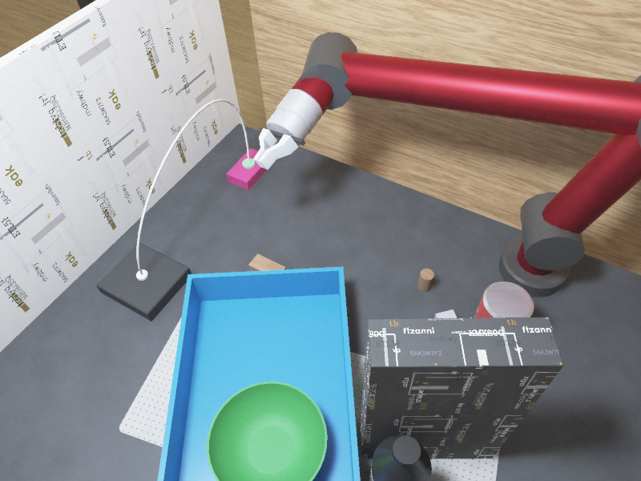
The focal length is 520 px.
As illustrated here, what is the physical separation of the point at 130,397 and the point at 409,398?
1.554 ft

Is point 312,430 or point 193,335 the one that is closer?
point 312,430

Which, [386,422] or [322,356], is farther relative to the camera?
[322,356]

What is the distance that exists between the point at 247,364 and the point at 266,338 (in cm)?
5.3

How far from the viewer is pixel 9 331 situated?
873 mm

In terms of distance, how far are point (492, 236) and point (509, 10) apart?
1.293ft

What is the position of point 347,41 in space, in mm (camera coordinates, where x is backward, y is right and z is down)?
(-862, 45, -331)

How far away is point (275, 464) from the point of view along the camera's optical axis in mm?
739

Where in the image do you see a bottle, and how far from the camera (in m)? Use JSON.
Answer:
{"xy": [401, 461], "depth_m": 0.553}

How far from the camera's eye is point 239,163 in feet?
3.613

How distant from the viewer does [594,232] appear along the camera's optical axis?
3.474 feet

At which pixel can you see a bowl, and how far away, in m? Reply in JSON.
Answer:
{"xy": [267, 435], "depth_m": 0.764}

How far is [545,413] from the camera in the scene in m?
0.778

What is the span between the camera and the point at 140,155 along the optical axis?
98.4 cm

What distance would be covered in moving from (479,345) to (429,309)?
0.383 meters

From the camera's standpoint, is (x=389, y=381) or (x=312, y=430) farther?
(x=312, y=430)

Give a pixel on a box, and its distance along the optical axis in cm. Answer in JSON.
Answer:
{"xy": [453, 381], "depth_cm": 53.1}

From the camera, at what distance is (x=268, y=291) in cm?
90.2

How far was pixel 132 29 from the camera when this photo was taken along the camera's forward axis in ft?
2.803

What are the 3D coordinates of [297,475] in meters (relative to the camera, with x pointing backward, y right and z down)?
(-0.720, -0.032, 0.326)

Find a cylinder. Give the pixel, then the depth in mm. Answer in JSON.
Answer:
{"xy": [425, 280], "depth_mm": 888}
